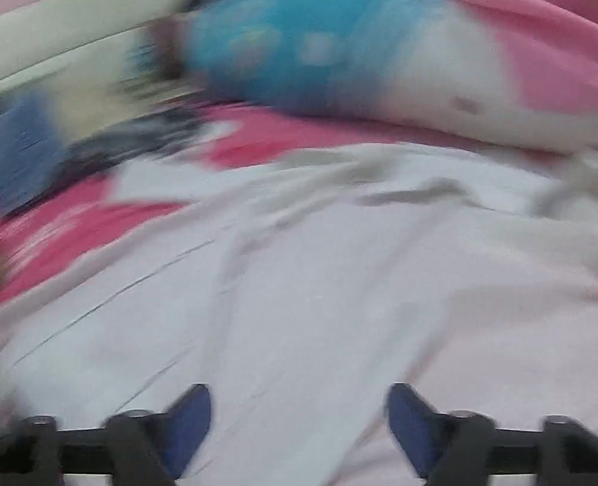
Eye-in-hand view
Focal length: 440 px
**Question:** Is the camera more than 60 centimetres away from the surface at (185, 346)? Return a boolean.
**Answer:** False

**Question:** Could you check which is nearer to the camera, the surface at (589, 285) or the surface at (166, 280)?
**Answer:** The surface at (589, 285)

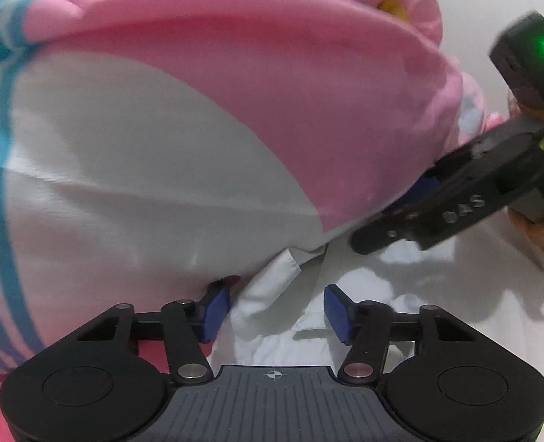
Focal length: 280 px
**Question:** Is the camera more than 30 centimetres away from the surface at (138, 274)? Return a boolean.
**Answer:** False

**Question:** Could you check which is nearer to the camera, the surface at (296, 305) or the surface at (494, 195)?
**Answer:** The surface at (494, 195)

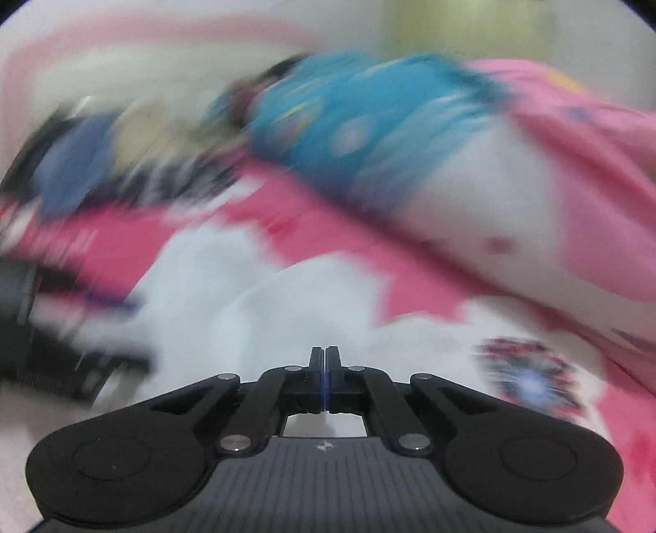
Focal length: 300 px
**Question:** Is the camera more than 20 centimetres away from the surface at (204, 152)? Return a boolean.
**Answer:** True

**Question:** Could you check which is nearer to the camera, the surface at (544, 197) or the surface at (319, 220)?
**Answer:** The surface at (544, 197)

